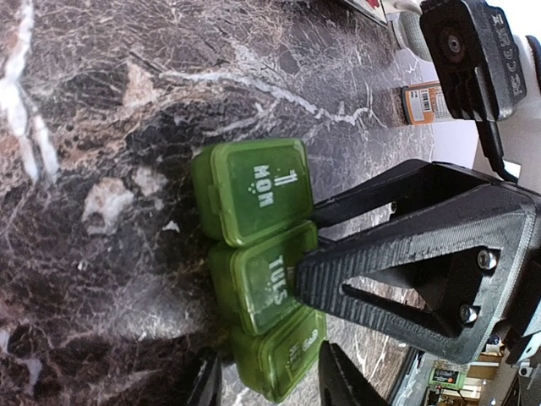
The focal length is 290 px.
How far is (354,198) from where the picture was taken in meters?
0.12

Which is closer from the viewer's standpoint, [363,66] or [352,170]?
[352,170]

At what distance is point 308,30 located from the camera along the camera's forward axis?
15.4 centimetres

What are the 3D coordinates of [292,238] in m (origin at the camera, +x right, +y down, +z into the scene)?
(0.009, 0.011, 0.093)

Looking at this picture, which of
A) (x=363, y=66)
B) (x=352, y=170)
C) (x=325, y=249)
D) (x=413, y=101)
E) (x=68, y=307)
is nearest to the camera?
(x=68, y=307)

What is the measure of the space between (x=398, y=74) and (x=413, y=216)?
317mm

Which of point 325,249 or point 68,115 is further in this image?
point 325,249

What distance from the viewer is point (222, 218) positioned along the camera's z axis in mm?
74

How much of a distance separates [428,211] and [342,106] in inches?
4.71

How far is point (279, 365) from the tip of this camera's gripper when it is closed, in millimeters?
8

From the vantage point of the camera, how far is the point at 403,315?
0.280 feet

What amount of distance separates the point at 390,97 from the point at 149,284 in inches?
11.50

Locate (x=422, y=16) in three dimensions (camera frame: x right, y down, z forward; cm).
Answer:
(6.7, -7.8, 9.1)

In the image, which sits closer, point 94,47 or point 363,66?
point 94,47

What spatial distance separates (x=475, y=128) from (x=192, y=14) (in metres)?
0.66

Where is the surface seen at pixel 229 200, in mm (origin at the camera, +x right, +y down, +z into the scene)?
(-9, -1, 74)

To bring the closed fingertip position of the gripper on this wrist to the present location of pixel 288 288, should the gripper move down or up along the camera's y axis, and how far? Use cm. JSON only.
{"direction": "up", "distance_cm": 2.7}

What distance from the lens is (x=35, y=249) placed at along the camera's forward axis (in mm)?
56

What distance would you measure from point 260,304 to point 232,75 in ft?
0.28

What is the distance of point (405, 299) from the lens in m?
0.31

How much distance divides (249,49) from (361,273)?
0.10 metres

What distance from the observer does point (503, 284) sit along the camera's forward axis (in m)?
0.07

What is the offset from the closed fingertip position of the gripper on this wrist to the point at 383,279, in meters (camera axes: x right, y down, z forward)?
(0.059, -0.015, 0.045)

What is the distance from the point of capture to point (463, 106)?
9.3 cm

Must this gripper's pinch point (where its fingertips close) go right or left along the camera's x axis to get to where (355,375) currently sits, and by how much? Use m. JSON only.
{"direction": "right", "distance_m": 0.023}

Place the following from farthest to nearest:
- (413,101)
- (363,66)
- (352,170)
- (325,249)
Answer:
(413,101) > (363,66) > (352,170) > (325,249)

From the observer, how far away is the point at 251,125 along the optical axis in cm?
11.5
